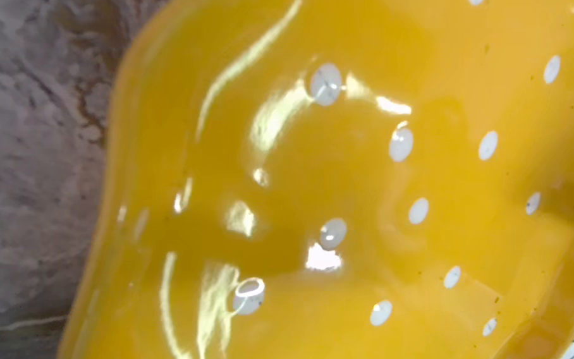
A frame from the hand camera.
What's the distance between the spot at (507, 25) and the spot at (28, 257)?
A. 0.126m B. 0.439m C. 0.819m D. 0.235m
A. 0.126m
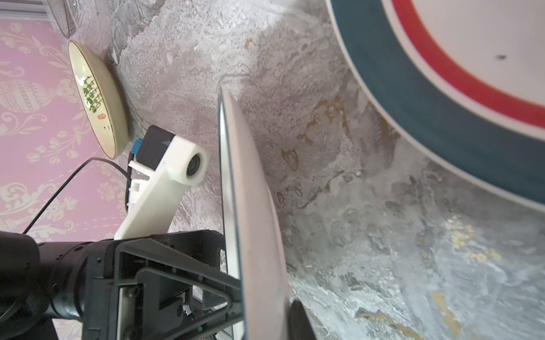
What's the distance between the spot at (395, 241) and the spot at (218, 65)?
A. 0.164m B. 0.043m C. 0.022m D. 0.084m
A. 0.164m
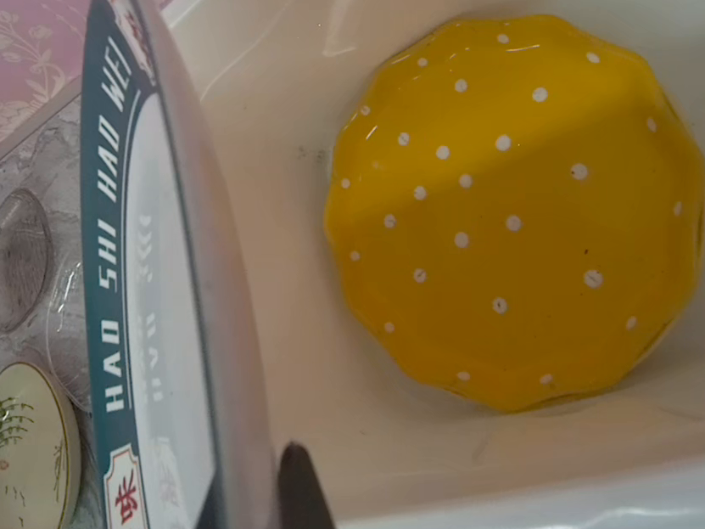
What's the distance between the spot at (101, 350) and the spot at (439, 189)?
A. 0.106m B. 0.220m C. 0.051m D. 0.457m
B. 0.220m
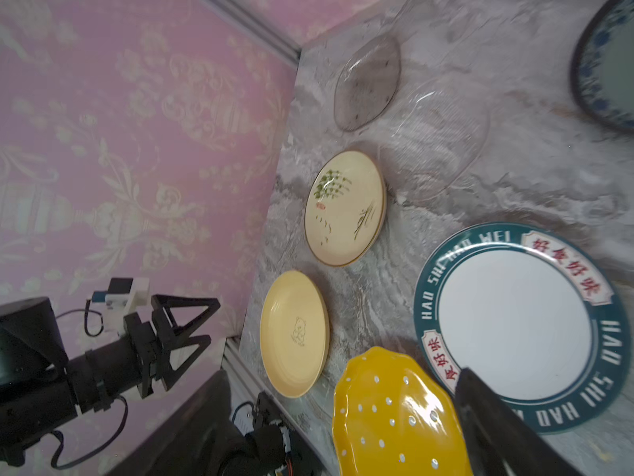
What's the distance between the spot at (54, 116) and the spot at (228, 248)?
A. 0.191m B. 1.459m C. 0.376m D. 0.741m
C. 0.376m
